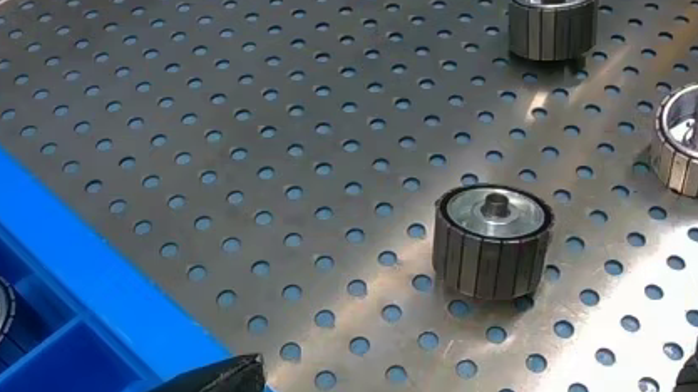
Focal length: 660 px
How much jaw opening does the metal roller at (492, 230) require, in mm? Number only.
37
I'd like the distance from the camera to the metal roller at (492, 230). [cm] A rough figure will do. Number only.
21
